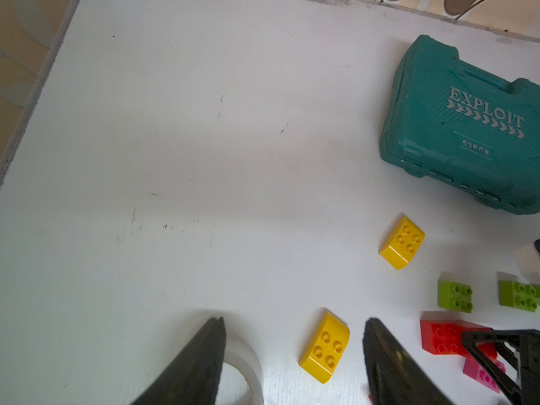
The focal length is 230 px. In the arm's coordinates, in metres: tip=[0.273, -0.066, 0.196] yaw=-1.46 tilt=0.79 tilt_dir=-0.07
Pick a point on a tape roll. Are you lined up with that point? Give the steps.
Tape roll: pixel (240, 356)
Where the gripper would land if lowered vertically: (267, 296)
Gap right in the picture ≈ -0.027 m
Gap up in the picture ≈ -0.046 m
Picture right, in the arm's axes = (cos(yaw), sin(yaw)) = (cos(-1.46), sin(-1.46)) = (0.111, -0.994)
Picture up, in the arm's axes = (-sin(yaw), cos(yaw)) = (0.994, 0.111)
Move = gap right * picture right + gap up * picture up = -0.027 * (0.111, -0.994) + (-0.046) * (0.994, 0.111) = (-0.049, 0.022) m
Goal = tip + move = (0.273, -0.066) + (-0.049, 0.022) = (0.224, -0.044) m
Distance to move = sqrt((-0.049)^2 + 0.022^2) = 0.054 m
Lined up (within 0.02 m)? 0.054 >= 0.02, so no
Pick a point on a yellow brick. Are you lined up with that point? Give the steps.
Yellow brick: pixel (321, 357)
Where the gripper would land if lowered vertically: (267, 296)
Gap right in the picture ≈ 0.057 m
Gap up in the picture ≈ -0.057 m
Picture right, in the arm's axes = (cos(yaw), sin(yaw)) = (cos(-1.46), sin(-1.46)) = (0.111, -0.994)
Picture up, in the arm's axes = (-sin(yaw), cos(yaw)) = (0.994, 0.111)
Move = gap right * picture right + gap up * picture up = 0.057 * (0.111, -0.994) + (-0.057) * (0.994, 0.111) = (-0.050, -0.063) m
Goal = tip + move = (0.273, -0.066) + (-0.050, -0.063) = (0.223, -0.129) m
Distance to move = sqrt((-0.050)^2 + (-0.063)^2) = 0.080 m
Lined up (within 0.02 m)? 0.080 >= 0.02, so no
